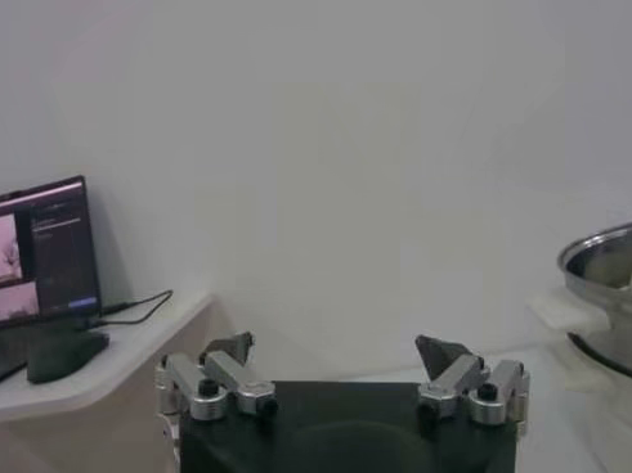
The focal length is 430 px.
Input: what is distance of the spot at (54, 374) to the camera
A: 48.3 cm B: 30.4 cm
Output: A
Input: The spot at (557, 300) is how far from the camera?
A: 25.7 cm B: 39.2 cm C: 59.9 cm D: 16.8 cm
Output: B
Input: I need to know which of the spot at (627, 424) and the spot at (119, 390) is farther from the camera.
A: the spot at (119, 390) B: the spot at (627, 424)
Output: A
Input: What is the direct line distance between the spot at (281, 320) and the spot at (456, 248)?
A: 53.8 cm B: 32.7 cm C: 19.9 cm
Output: B
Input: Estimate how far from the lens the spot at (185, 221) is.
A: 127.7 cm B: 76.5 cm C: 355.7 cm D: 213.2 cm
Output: B
